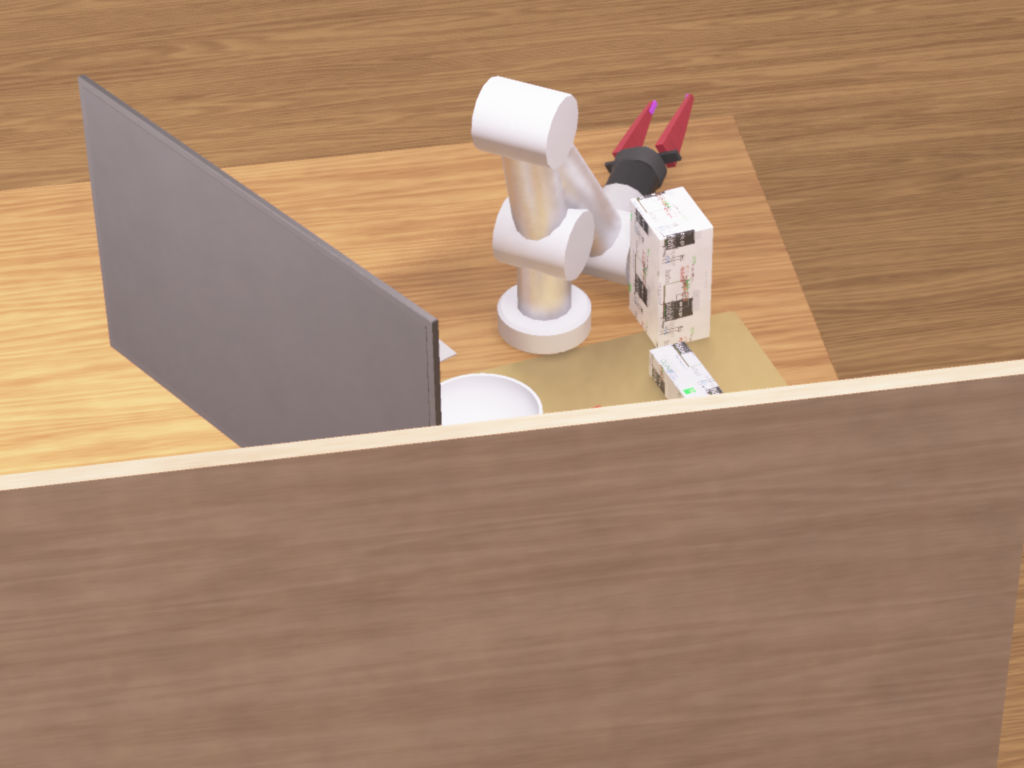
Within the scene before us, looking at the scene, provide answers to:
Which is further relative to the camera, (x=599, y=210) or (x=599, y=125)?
(x=599, y=125)

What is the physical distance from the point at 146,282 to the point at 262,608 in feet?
2.123

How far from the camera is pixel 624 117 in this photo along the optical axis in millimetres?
5421

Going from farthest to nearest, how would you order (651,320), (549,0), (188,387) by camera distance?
(549,0) > (651,320) > (188,387)

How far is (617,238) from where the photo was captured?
11.797 feet

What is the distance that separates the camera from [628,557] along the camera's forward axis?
281.6 centimetres

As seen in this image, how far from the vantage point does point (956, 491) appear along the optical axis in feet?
9.290

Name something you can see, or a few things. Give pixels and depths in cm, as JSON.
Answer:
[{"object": "monitor", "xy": [245, 297], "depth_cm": 316.1}]

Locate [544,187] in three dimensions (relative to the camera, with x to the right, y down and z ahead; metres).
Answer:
(0.036, -0.219, 3.426)

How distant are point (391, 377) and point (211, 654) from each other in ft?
1.162

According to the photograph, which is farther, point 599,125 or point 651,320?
point 599,125

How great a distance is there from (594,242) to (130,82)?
2.143 m

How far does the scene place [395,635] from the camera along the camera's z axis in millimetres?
2829

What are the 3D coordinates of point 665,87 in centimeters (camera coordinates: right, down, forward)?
(27.5, -53.1, 549.5)

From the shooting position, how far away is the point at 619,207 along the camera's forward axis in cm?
364.0

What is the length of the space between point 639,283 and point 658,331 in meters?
0.064

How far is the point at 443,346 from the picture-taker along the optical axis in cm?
358.6

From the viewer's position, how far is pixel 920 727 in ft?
9.900
